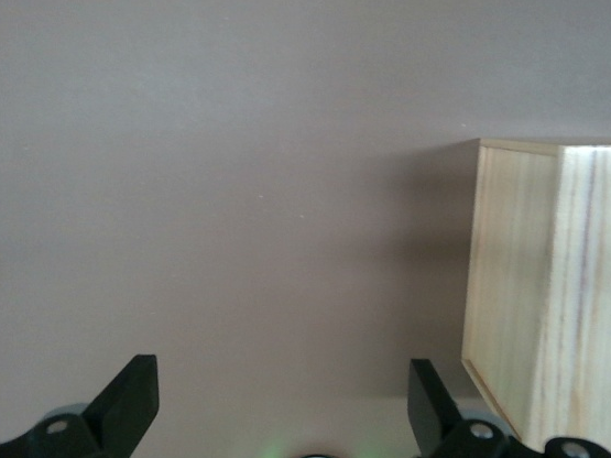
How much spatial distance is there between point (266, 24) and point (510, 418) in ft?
1.91

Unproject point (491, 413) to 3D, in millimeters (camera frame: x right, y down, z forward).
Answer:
(289, 286, 658)

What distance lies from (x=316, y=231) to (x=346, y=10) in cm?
30.4

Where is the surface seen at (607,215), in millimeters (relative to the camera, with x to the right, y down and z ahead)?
(286, -13, 398)

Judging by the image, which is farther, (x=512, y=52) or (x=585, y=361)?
(x=512, y=52)

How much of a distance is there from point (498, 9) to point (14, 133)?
688 millimetres

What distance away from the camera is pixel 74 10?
0.57 meters

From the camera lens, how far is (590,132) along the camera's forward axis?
22.85 inches

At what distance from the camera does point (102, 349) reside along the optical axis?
68.4 cm

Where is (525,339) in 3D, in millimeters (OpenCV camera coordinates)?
(241, 121, 464)

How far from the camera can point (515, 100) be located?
57.5 cm

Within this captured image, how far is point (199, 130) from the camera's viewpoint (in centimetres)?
59.8

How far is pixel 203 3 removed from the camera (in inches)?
22.01

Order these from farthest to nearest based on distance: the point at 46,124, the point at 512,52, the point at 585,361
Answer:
the point at 46,124 > the point at 512,52 > the point at 585,361

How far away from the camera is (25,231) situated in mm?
642

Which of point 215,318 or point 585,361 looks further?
point 215,318

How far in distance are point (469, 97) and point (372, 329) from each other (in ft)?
1.20

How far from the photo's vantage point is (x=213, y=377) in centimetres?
69.0

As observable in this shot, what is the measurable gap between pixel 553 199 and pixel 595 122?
0.27 meters

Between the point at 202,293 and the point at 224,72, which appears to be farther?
the point at 202,293

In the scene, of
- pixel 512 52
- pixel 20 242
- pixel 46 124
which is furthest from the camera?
pixel 20 242

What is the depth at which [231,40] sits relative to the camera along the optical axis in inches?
22.39

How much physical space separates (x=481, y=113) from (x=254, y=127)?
31.4 centimetres
